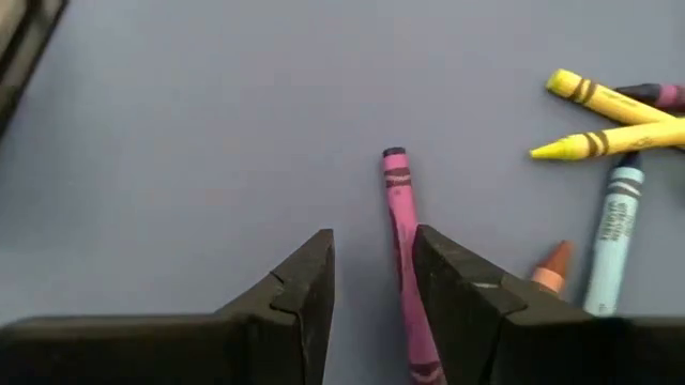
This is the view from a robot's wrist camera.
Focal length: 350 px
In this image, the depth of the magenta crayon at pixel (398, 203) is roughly 11.4 cm.
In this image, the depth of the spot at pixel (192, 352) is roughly 3.5 cm.
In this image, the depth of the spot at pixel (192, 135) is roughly 12.9 cm.
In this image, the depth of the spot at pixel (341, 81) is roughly 13.5 cm.
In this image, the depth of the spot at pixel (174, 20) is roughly 14.4 cm.
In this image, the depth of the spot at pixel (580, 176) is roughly 12.3 cm.
